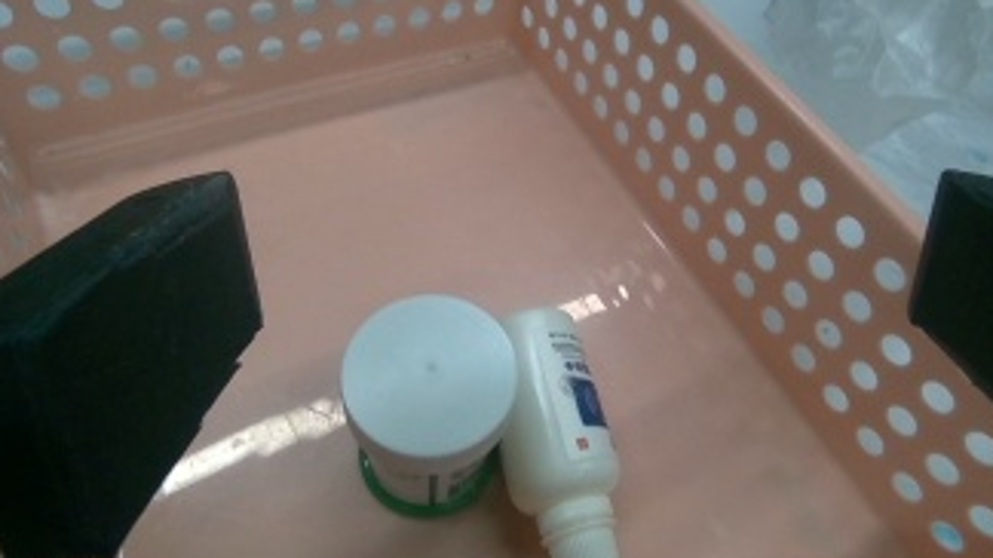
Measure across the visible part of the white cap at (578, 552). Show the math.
Real size ≈ 1.6 cm
Edges: (553, 557), (616, 546)
Size in pixels = √((616 − 553)² + (557 − 546)²) = 64 px
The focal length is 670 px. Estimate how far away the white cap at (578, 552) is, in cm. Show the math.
Depth = focal length × real size / size in pixels = 670 × 1.6 / 64 = 16.8 cm
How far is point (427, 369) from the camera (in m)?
0.152
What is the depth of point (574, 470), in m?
0.168
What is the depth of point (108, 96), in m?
0.233
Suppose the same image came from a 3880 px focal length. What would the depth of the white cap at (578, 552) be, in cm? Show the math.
Depth = focal length × real size / size in pixels = 3880 × 1.6 / 64 = 97.0 cm
